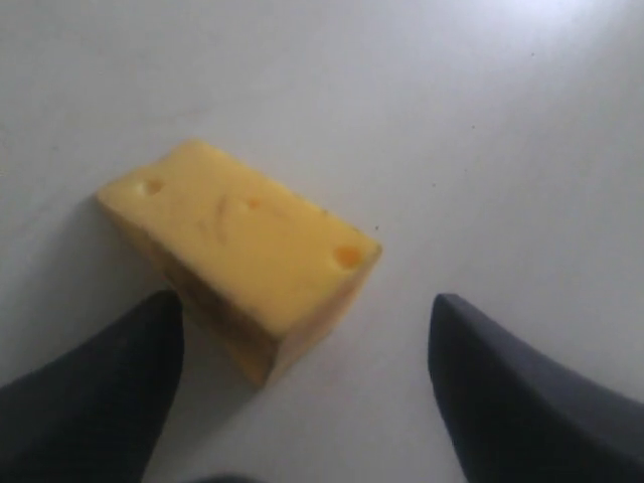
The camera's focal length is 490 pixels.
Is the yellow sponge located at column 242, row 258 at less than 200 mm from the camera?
Yes
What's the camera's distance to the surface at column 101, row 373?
7.9 cm
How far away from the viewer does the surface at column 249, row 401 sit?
13.6 cm
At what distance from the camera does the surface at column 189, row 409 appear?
13.0 cm
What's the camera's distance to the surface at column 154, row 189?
12.5 cm
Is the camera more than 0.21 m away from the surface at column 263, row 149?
No
